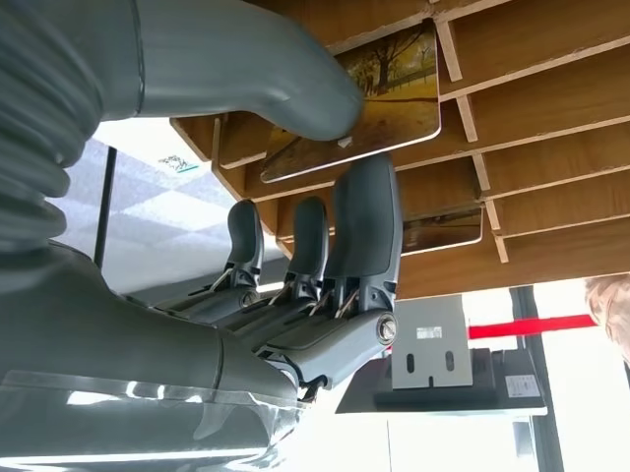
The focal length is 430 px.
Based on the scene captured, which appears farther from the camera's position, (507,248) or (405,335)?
(405,335)

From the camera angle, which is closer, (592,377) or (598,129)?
(598,129)

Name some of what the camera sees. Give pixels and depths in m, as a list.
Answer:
- room key card (390,85): 0.118 m

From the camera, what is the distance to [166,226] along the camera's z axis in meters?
2.583

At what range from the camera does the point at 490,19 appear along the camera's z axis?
13.1 cm

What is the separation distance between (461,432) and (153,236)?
8.575 feet

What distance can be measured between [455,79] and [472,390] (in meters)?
1.012

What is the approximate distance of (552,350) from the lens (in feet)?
9.699

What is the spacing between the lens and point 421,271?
220mm

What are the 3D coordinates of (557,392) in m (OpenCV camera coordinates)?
(1.743, 1.130, 2.869)

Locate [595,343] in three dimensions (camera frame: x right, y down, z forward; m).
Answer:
(2.000, 0.771, 2.832)

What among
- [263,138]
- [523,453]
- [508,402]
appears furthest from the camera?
[523,453]

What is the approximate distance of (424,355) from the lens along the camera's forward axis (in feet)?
3.498

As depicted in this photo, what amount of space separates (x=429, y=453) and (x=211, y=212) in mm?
2461

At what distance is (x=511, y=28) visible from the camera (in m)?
0.127

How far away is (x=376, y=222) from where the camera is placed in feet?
0.434

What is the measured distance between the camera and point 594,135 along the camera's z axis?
0.146m

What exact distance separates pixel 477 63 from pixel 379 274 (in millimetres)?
73
